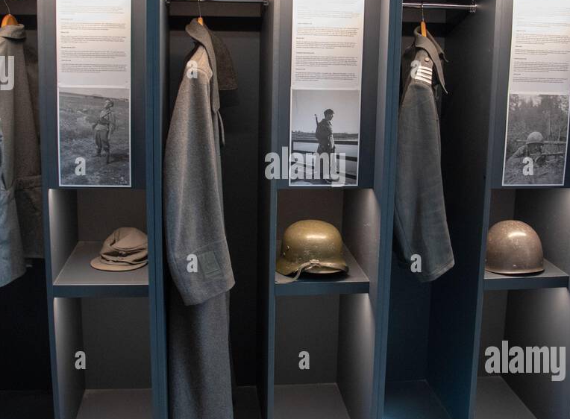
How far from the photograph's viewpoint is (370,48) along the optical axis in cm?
289

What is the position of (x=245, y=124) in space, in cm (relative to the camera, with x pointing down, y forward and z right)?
(-44, 350, -20)

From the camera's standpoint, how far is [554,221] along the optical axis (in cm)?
330

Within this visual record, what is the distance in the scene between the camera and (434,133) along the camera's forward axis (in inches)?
118

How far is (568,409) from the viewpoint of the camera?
3.17 meters

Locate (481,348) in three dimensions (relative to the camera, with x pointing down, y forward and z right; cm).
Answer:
(80, 390, 114)

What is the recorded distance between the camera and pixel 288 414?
3.49 meters

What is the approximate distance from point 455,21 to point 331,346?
1.87 m

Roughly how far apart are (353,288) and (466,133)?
36.1 inches

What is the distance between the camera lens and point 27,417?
3432 millimetres

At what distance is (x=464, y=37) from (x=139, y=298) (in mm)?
2159

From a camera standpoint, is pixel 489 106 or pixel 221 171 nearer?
pixel 489 106

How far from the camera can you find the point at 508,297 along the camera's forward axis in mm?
3873

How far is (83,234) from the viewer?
3.57m

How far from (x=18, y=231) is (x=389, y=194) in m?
1.64

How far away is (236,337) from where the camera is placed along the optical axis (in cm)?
372

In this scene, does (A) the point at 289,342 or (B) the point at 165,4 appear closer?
(B) the point at 165,4

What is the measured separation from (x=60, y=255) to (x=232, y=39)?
1338mm

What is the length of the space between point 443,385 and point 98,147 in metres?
2.14

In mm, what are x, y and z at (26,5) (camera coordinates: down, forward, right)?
(-995, 3339, -1259)

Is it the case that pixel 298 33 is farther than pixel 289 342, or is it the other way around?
pixel 289 342
